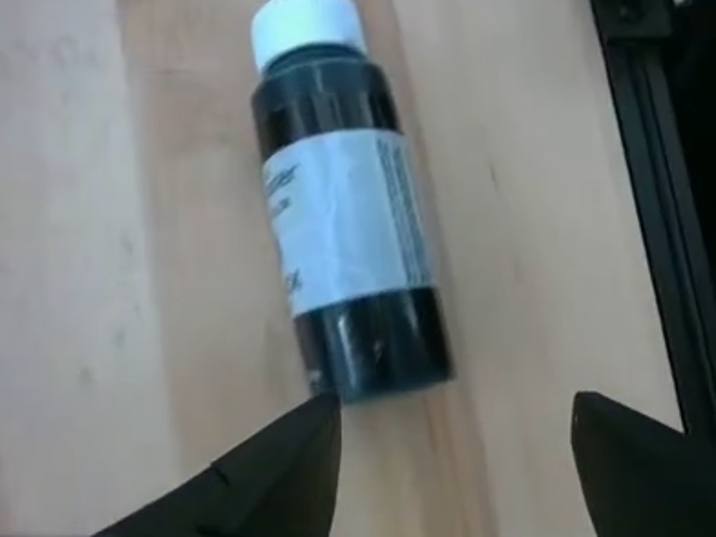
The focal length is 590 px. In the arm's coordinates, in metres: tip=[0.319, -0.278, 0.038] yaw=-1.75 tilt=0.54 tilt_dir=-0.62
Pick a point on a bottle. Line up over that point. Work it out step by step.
Bottle: pixel (338, 179)
Going straight down, the gripper lands at: (399, 407)
Error right in the image ≈ -0.021 m
Error up in the image ≈ 0.049 m
Image right, in the arm's axes = (cos(yaw), sin(yaw)) = (cos(-1.75), sin(-1.75)) = (-0.178, -0.984)
Image up, in the arm's axes = (-sin(yaw), cos(yaw)) = (0.984, -0.178)
Move = error right * image right + error up * image up = -0.021 * (-0.178, -0.984) + 0.049 * (0.984, -0.178) = (0.052, 0.012) m
Goal = tip + move = (0.319, -0.278) + (0.052, 0.012) = (0.371, -0.266) m
Distance to move = sqrt(0.052^2 + 0.012^2) = 0.053 m
Lined up already (within 0.02 m)? 0.053 >= 0.02, so no
